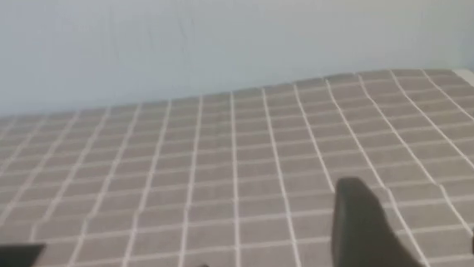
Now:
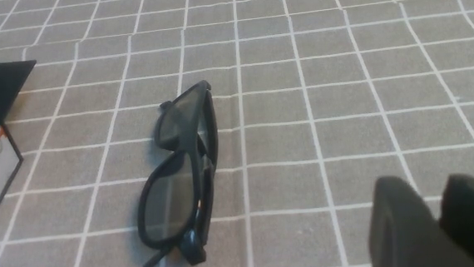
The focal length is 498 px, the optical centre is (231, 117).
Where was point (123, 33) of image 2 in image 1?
[129, 209]
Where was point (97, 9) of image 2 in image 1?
[107, 184]
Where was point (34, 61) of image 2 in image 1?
[43, 244]
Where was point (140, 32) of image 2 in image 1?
[145, 208]
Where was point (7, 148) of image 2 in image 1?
out of view
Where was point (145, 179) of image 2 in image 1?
out of view
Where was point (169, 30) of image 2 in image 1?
[173, 206]
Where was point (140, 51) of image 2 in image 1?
[144, 228]
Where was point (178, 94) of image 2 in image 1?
out of view
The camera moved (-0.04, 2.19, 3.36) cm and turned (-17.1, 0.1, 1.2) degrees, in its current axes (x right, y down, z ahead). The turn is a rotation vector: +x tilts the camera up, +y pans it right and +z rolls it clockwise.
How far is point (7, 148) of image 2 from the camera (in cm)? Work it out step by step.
Match in image 1: out of view, so can't triangulate
Estimated depth ~ 34.1 cm
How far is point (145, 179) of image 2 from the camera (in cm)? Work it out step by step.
Match in image 1: out of view, so can't triangulate
Estimated depth ~ 32.8 cm
